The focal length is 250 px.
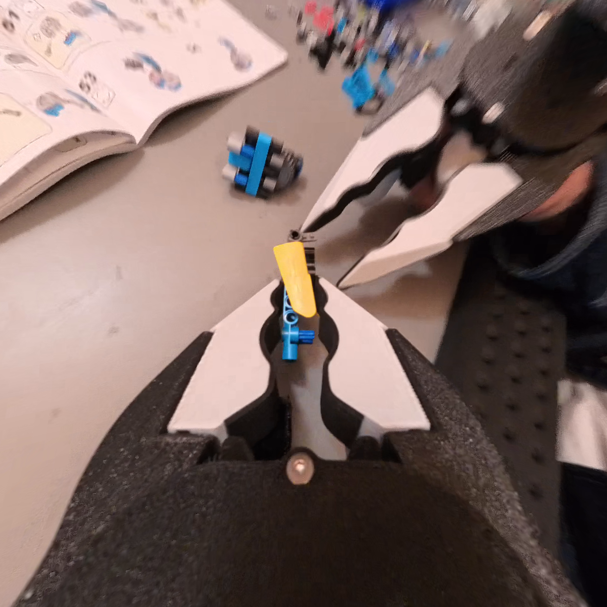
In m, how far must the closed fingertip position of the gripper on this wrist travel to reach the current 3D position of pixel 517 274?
0.213

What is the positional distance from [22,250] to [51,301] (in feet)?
0.101

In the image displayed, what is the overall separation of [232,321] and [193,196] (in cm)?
11.6

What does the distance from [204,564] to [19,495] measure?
0.121m

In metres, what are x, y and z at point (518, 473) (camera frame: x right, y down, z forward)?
(0.135, 0.107, 0.159)

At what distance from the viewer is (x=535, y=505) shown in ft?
0.508

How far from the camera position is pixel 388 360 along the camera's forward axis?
82 mm

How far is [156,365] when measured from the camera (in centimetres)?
13.3

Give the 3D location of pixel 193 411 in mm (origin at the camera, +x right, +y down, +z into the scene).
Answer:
(-29, 28, 66)

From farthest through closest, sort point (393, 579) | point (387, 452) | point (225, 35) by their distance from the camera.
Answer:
point (225, 35)
point (387, 452)
point (393, 579)

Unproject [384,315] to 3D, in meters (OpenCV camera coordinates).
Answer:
(0.063, 0.009, 0.197)

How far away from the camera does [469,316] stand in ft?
0.679

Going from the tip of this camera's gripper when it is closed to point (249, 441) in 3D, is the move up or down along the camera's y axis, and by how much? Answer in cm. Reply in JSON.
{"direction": "down", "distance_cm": 5.3}

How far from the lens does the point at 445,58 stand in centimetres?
13.8

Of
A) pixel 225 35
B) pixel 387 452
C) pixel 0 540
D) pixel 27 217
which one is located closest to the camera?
pixel 387 452

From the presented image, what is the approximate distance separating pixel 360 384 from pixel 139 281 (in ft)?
0.437

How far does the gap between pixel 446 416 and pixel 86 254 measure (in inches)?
7.04

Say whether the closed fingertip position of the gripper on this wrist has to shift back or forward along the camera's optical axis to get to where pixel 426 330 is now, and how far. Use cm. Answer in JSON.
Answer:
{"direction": "forward", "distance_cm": 5.4}

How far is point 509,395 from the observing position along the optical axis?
0.181 meters

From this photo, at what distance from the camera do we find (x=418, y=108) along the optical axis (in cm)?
14.0

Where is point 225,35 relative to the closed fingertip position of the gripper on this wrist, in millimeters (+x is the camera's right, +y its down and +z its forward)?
(-70, -225, 75)

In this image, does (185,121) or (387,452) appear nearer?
(387,452)

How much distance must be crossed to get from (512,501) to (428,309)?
0.591 feet

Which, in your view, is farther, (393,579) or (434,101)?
(434,101)

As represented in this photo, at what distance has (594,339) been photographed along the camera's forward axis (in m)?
0.236

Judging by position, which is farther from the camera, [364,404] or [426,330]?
[426,330]

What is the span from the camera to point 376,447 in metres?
0.058
